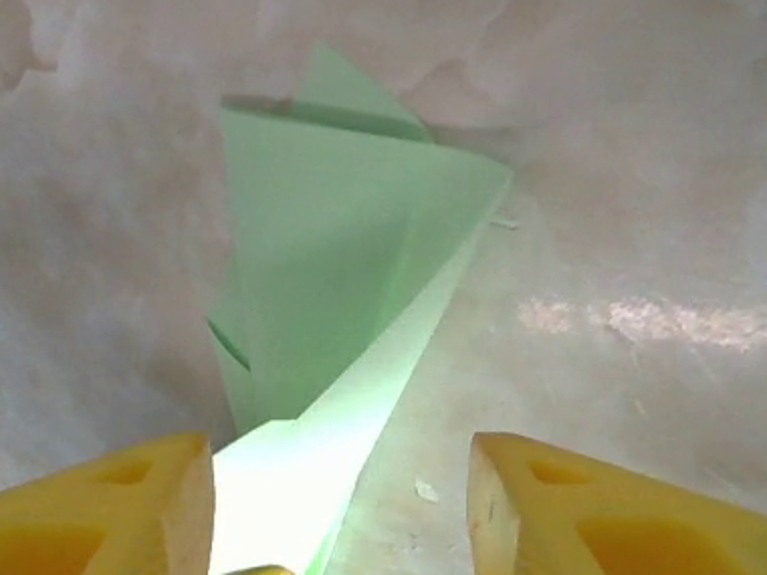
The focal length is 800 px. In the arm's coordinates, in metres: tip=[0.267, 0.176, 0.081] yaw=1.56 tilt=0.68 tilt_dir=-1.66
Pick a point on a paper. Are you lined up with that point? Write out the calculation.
Paper: pixel (362, 214)
Where the gripper would land, going straight down: (587, 244)
Gap right in the image ≈ -0.051 m
Gap up in the image ≈ -0.009 m, ignoring height (the point only appears above the landing spot because of the viewpoint)
Image right, in the arm's axes = (cos(yaw), sin(yaw)) = (cos(1.56), sin(1.56)) = (0.011, 1.000)
Image up, in the arm's axes = (-sin(yaw), cos(yaw)) = (-1.000, 0.011)
Move = gap right * image right + gap up * image up = -0.051 * (0.011, 1.000) + (-0.009) * (-1.000, 0.011) = (0.008, -0.051) m
New position = tip + move = (0.267, 0.176) + (0.008, -0.051) = (0.275, 0.125) m
Length of the move = sqrt(0.008^2 + (-0.051)^2) = 0.052 m
Lined up (within 0.02 m)? 0.052 >= 0.02, so no
